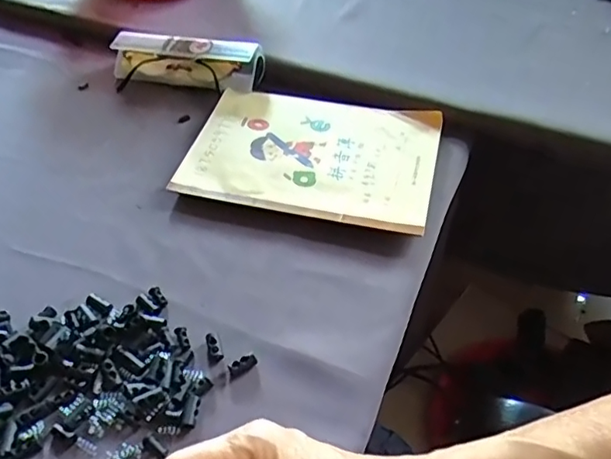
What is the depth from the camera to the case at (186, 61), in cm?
55.1
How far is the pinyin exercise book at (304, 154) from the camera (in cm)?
47.4
